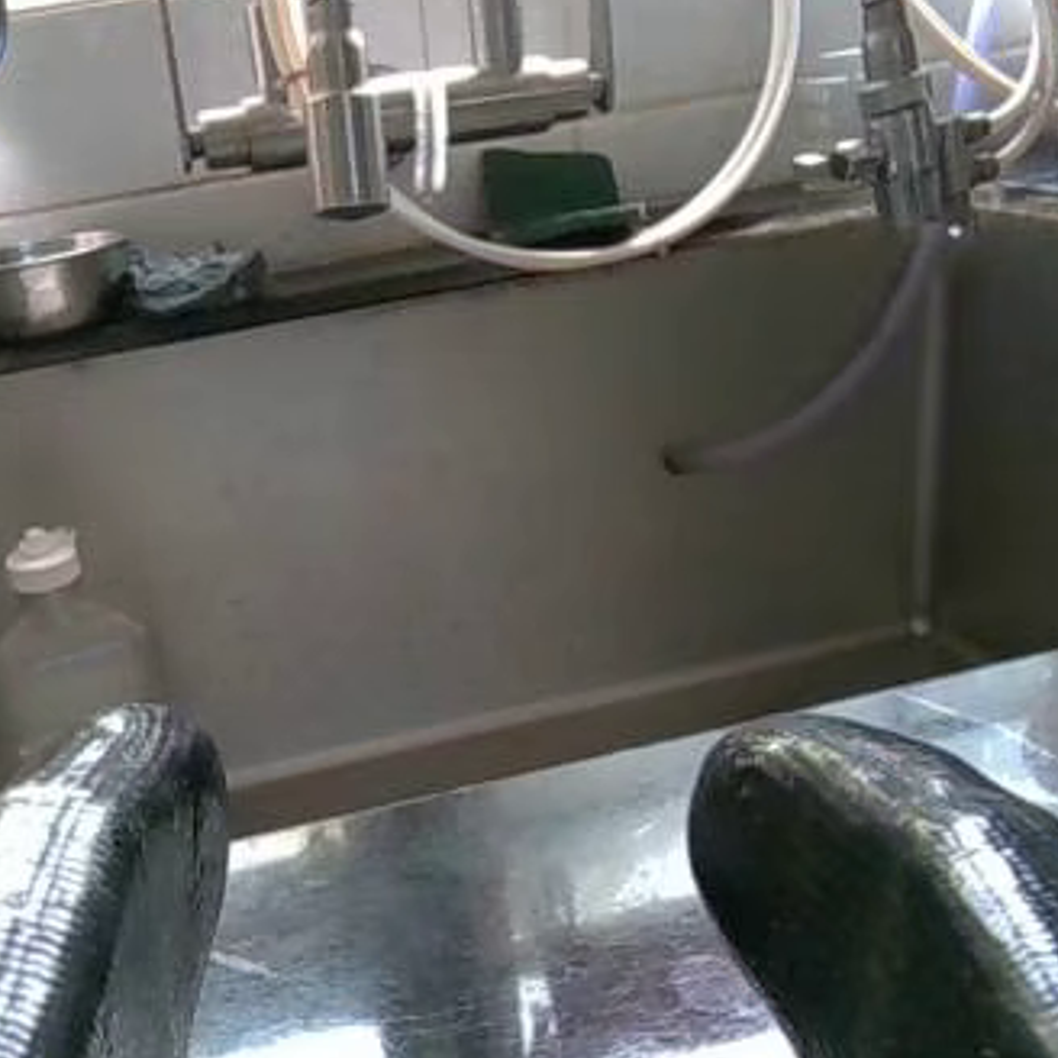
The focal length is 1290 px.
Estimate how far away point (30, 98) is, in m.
0.554
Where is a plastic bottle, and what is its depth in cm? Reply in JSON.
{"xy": [69, 659], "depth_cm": 52.8}
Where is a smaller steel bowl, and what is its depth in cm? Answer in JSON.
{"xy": [17, 291], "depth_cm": 53.4}
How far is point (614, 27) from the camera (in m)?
0.590
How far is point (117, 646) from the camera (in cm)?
53.8
